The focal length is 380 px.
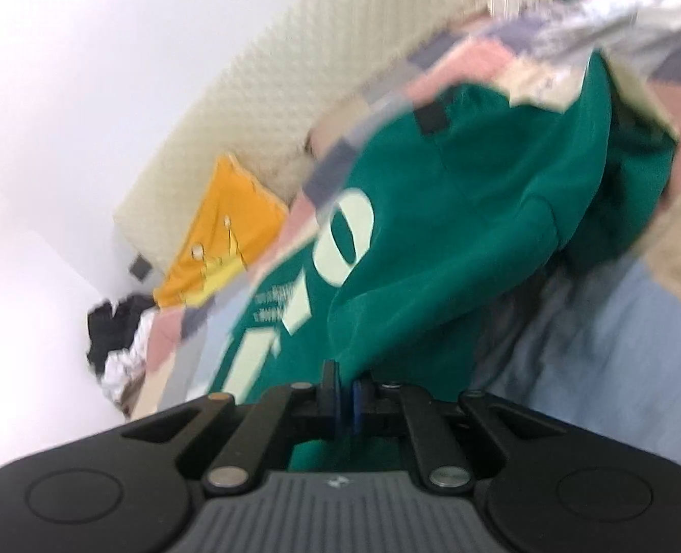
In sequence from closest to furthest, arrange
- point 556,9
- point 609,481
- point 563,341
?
point 609,481 → point 563,341 → point 556,9

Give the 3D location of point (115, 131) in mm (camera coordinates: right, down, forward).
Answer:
(-876, -564, 1207)

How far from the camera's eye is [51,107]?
1133 millimetres

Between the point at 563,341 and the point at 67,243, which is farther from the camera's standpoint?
the point at 67,243

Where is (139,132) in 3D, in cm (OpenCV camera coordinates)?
(-75.8, -54.3, 120.9)

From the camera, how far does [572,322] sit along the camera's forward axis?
207 mm

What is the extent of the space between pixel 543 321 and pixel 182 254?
1212 millimetres

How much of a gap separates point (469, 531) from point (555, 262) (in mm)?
258

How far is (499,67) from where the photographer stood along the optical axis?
64.8 centimetres

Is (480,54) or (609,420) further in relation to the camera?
(480,54)

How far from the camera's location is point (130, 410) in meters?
1.318

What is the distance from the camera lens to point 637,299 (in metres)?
0.175

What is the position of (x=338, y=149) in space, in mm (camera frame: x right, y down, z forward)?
(-4, -295, 842)

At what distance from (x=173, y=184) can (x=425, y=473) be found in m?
1.374

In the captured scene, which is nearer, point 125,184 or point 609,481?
point 609,481

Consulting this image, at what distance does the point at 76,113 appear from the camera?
116.0 centimetres

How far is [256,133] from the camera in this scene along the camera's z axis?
1127 millimetres

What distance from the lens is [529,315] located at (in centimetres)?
24.2

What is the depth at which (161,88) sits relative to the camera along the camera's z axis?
112.8cm

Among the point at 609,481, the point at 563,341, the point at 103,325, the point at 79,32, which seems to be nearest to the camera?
the point at 609,481

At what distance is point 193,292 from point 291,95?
0.696 metres

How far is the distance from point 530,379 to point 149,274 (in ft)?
5.406

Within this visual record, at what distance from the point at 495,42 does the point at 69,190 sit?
1677mm
